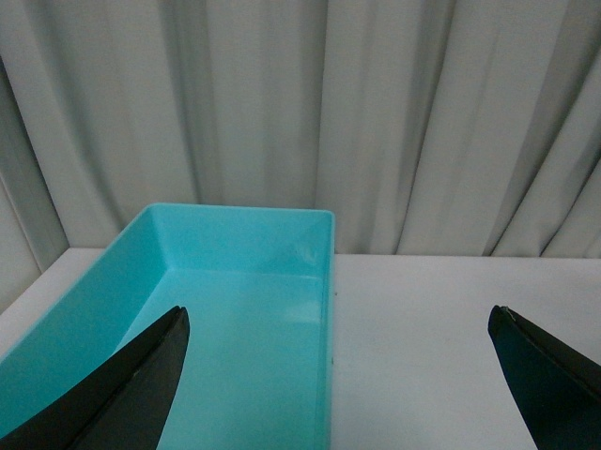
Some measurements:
**How big is the gap between the gripper tips and the teal bin at (x=249, y=271)?
Options: 659 mm | 278 mm | 428 mm**
428 mm

